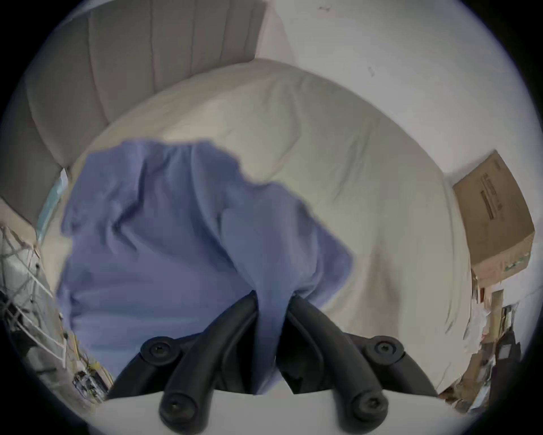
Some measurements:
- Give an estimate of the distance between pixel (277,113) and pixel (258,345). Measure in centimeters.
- 39.0 centimeters.
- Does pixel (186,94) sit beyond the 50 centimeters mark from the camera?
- No.
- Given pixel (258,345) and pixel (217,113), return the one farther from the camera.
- Pixel (217,113).
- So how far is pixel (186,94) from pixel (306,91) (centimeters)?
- 39.0 centimeters.
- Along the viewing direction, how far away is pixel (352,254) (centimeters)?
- 21.5 centimeters.
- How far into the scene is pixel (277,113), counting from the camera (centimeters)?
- 31.3 centimeters.
